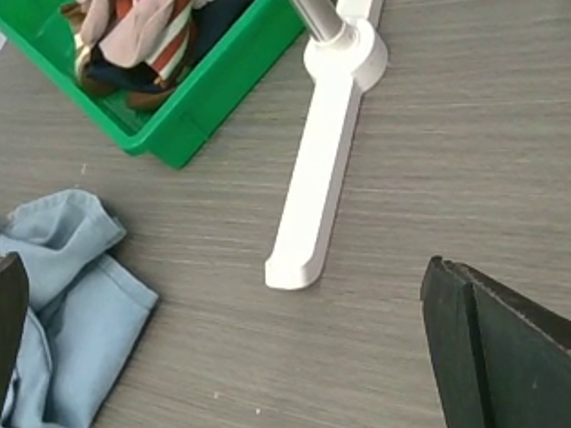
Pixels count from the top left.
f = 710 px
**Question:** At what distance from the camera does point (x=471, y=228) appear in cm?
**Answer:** 43.8 centimetres

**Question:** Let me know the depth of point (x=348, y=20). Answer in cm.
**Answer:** 53.1 centimetres

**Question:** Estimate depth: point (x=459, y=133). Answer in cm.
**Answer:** 47.2 centimetres

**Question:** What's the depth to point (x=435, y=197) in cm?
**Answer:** 46.0 centimetres

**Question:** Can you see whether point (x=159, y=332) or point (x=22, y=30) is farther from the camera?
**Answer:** point (x=22, y=30)

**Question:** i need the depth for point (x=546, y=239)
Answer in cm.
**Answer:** 41.3 centimetres

